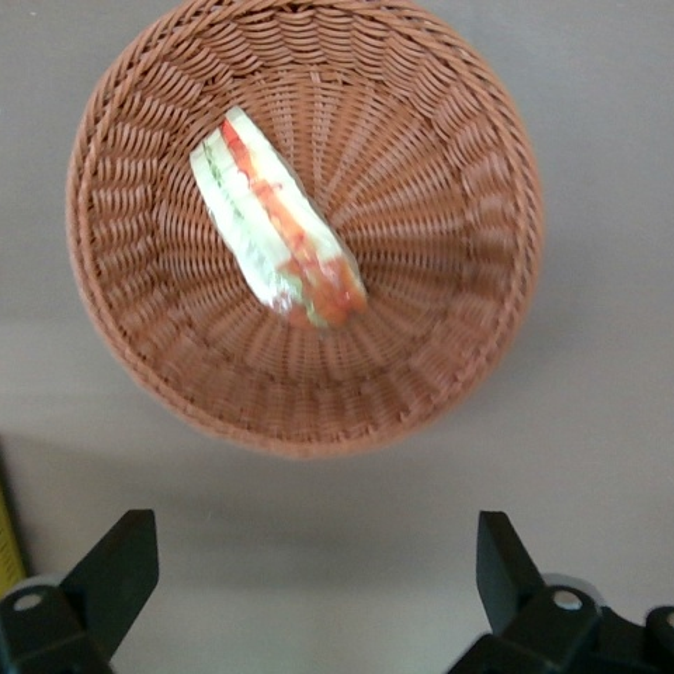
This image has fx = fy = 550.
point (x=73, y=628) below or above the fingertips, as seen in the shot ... below
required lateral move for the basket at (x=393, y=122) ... right
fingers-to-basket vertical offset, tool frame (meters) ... up by 0.161
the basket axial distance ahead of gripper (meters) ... 0.215
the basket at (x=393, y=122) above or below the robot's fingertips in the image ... above
